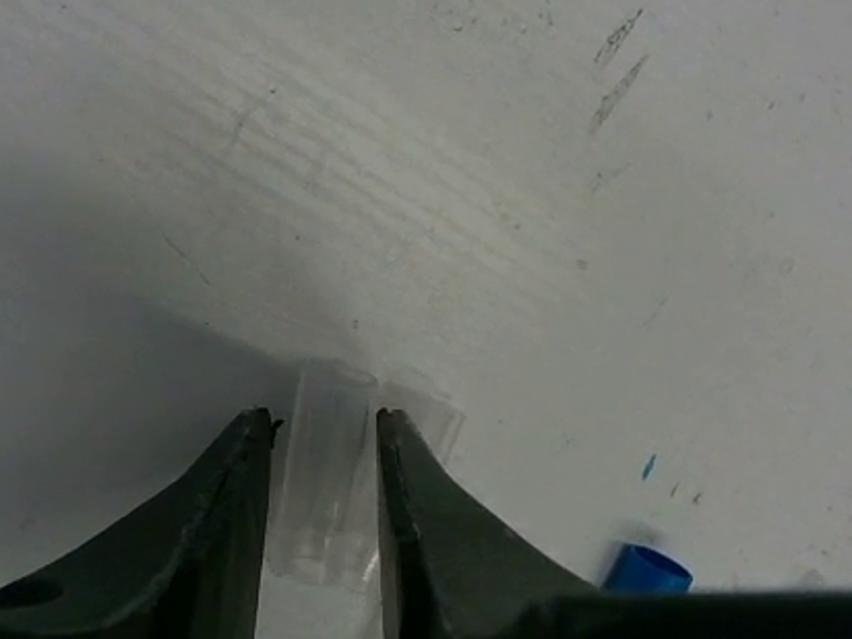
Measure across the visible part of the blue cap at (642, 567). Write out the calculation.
True span ≈ 1.7 cm
Edge pixels: (611, 567), (685, 567)
Span in pixels = 685 - 611 = 74 px
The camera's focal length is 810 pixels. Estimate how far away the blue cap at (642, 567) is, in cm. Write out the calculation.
Depth = focal length × true span / span in pixels = 810 × 1.7 / 74 = 18.6 cm
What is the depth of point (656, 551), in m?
0.191
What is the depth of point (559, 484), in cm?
17.7
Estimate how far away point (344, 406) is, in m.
0.155
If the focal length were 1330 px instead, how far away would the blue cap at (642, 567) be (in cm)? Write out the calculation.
Depth = focal length × true span / span in pixels = 1330 × 1.7 / 74 = 30.6 cm
